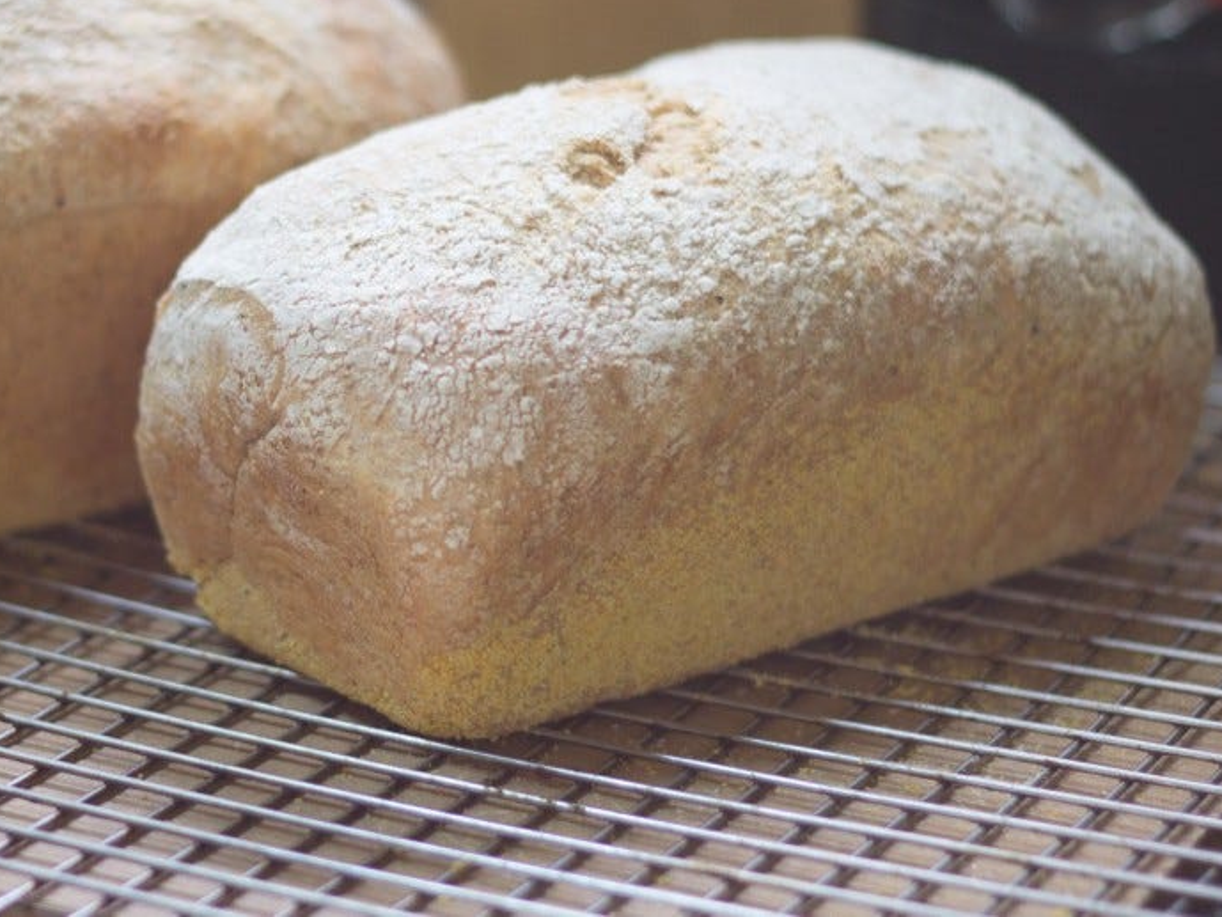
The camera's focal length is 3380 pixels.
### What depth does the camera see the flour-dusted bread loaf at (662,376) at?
64.5cm

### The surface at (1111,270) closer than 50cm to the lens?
no

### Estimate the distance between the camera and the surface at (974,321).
67.9cm

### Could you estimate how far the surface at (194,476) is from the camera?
67.6cm

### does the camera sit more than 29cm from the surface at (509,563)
yes

